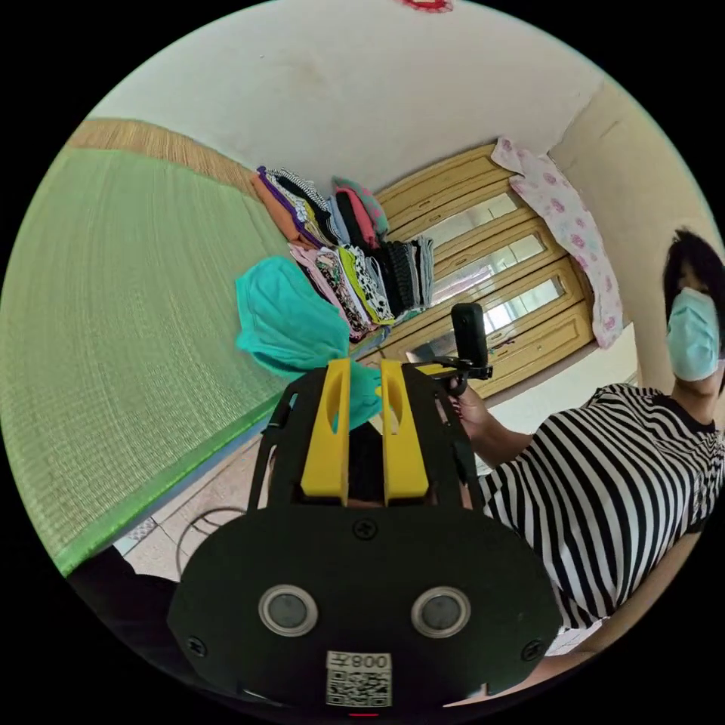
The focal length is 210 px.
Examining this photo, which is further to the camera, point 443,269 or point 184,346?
point 443,269

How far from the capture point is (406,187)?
60.55 inches

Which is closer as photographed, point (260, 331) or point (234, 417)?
point (234, 417)

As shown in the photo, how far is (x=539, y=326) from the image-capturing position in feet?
5.175

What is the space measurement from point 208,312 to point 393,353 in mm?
1768

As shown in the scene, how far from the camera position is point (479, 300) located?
1.676 m

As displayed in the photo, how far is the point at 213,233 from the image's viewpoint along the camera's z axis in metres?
0.441

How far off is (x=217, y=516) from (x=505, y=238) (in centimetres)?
283.3

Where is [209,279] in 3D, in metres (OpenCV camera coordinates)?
(-0.369, -0.212, 0.395)

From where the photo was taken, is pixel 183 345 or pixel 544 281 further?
pixel 544 281

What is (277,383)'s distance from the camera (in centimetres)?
47.3

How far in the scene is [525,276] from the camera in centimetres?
152.8

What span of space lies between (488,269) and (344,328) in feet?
5.307

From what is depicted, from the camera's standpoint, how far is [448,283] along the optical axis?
5.750 ft

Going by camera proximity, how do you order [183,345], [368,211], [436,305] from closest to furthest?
[183,345] < [368,211] < [436,305]

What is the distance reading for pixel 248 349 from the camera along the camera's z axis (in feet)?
1.362

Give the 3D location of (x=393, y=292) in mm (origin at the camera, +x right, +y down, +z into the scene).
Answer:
(195, -520, 1389)

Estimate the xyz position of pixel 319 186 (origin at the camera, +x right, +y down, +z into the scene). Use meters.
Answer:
(-0.351, -1.376, 1.233)

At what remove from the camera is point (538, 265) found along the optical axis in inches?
57.68

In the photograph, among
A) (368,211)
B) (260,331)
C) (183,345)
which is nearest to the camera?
(183,345)

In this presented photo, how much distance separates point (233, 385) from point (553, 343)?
2.436m

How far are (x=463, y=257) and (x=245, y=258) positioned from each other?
1782mm

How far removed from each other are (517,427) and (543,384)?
48.9cm
